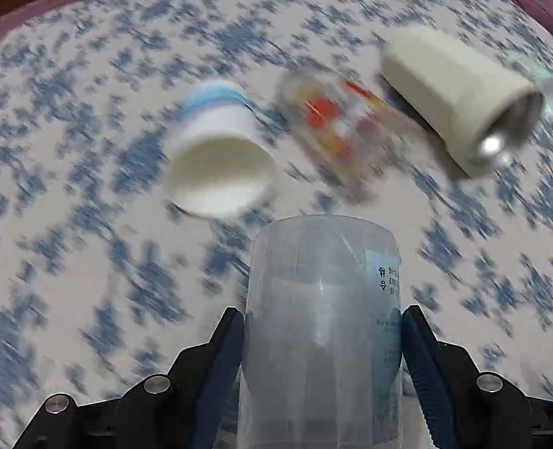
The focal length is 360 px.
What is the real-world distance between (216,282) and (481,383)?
175 millimetres

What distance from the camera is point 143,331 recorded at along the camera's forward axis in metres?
0.21

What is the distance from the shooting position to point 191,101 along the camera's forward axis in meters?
0.24

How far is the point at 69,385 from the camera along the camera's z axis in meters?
0.18

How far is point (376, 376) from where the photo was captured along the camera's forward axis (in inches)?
3.74

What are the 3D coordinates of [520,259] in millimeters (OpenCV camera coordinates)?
(180, 27, 221)

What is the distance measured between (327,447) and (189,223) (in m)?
0.19

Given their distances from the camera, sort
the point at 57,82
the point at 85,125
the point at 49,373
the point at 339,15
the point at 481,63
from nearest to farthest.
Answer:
1. the point at 49,373
2. the point at 481,63
3. the point at 85,125
4. the point at 57,82
5. the point at 339,15

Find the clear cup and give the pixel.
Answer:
(321, 346)

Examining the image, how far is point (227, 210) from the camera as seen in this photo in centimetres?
24.5

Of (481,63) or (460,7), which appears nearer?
(481,63)

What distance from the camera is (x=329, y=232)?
0.11 m

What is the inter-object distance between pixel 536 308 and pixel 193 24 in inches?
18.62

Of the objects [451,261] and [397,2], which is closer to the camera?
[451,261]

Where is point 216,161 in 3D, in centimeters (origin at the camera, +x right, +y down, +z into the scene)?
(-3.7, -3.8, 21.6)

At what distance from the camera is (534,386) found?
0.17 metres

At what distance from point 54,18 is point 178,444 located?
69.4cm

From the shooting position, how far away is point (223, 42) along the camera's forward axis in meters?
0.37
